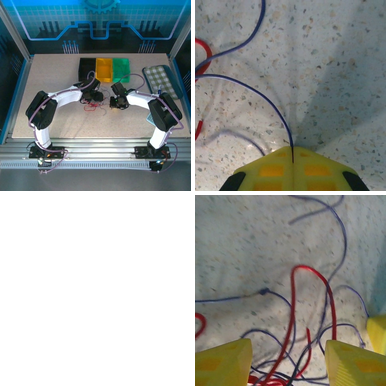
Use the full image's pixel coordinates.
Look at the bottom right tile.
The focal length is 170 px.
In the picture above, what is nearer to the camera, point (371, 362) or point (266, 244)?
point (371, 362)

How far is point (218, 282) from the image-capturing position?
0.385 ft

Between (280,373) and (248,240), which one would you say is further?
(280,373)

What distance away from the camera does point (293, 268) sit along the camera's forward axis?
13.6cm

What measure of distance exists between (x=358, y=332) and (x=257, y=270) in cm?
11.7

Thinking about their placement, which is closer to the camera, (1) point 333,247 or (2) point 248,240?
(2) point 248,240

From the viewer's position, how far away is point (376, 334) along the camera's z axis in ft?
0.483

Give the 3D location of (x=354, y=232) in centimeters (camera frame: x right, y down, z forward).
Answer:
(6.0, -5.4, 15.3)

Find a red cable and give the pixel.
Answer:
[321, 277]

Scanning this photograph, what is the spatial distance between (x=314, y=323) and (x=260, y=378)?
0.064 metres

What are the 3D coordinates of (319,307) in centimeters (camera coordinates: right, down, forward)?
(2.6, 1.5, 14.9)

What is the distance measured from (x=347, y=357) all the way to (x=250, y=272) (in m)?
0.087

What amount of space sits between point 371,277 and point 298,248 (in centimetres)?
8.3

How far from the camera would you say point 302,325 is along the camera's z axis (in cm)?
14.5

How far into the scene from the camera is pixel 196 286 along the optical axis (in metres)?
0.112

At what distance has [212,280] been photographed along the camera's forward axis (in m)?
0.116

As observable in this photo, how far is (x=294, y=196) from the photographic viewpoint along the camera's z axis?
12.9 cm

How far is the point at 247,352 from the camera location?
0.277 ft
